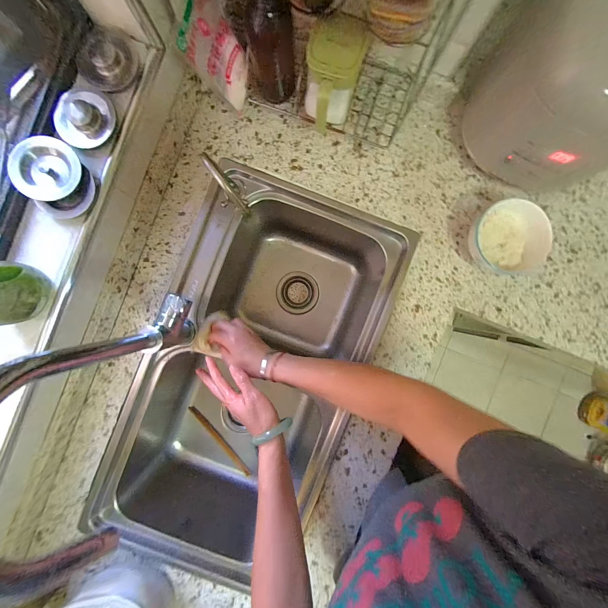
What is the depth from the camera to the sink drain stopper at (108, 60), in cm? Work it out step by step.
Opposite edges: (106, 27), (106, 93)
Physical size parallel to the image plane ≈ 9.2 cm
Apparent size = 93 - 27 = 66 px
Focal length ≈ 260 px
Depth = focal length * physical size / apparent size = 260 * 9.2 / 66 = 36.2 cm
